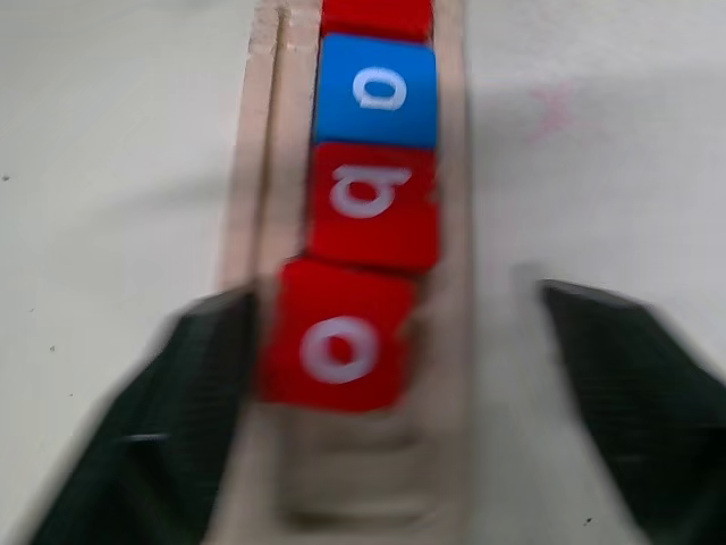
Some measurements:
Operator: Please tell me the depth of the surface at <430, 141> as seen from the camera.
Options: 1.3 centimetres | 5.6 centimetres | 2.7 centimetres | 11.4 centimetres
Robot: 11.4 centimetres
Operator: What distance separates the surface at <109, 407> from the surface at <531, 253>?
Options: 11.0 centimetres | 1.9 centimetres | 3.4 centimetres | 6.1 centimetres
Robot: 11.0 centimetres
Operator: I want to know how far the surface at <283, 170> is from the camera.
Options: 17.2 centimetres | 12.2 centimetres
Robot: 12.2 centimetres
